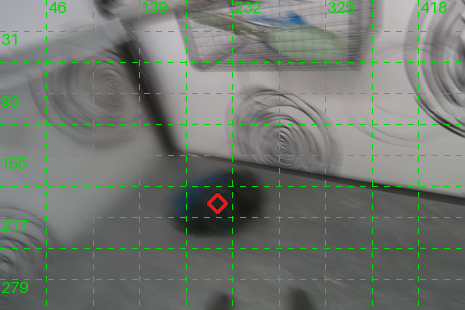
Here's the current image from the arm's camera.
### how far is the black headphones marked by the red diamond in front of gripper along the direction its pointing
35.3 centimetres ahead.

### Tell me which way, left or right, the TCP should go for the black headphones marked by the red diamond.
Left, that's it.

